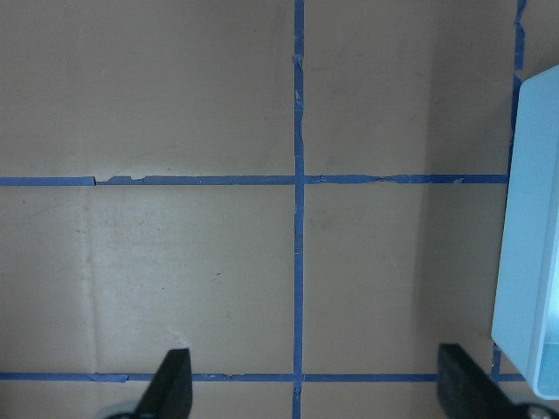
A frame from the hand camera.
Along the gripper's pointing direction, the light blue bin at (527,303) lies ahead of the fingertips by 23.5 centimeters.
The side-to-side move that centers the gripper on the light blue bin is 23.0 centimeters right.
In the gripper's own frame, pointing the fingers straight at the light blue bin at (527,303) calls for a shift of 23.0 centimeters right and 6.1 centimeters down.
